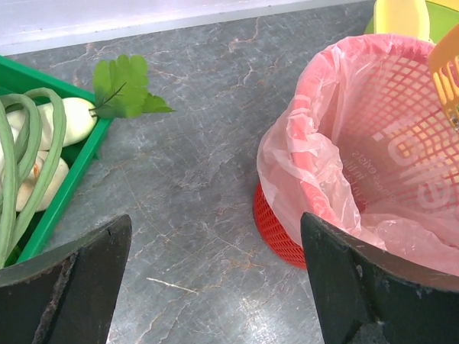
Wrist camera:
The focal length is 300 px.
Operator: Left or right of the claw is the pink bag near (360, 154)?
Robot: right
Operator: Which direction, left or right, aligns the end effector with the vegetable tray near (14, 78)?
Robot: left
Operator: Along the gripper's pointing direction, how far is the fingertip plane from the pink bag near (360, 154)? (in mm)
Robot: 211 millimeters
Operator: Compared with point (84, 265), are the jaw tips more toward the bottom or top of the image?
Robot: top
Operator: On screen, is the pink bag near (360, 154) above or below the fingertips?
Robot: above
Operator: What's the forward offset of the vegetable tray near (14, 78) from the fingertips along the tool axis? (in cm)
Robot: 26.3 centimeters
